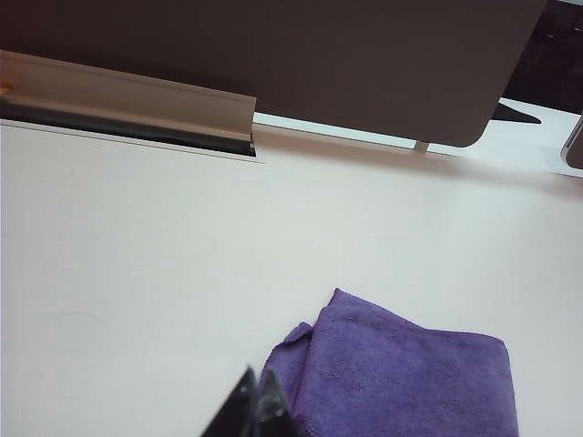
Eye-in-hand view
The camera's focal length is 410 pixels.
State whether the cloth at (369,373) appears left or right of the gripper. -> Right.
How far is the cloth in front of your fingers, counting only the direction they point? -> 0.127 meters.
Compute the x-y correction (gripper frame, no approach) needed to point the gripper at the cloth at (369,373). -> Right 0.054 meters; down 0.143 meters.
